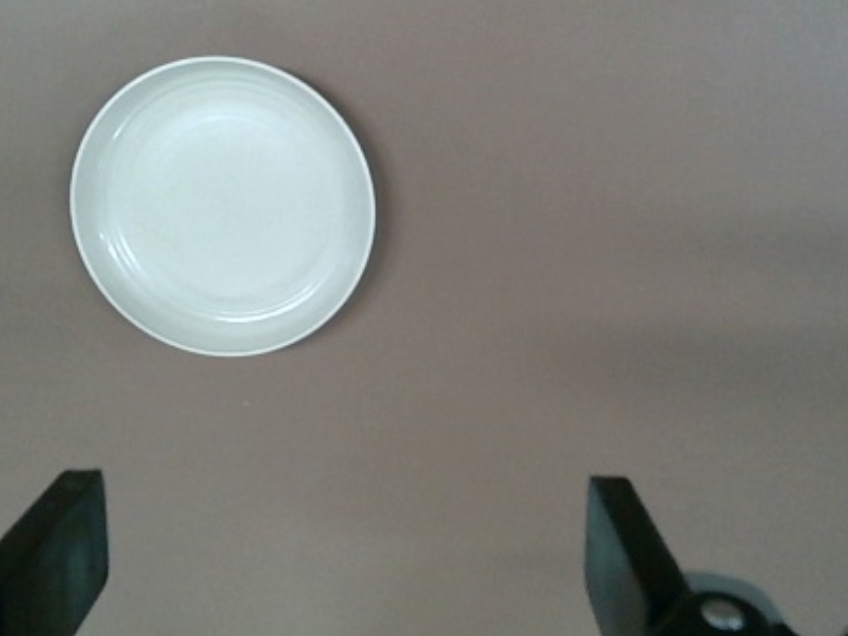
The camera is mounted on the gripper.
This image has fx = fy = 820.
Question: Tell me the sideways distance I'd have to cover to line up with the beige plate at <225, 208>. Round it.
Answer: left by 11 centimetres

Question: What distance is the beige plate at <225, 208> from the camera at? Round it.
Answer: approx. 55 centimetres

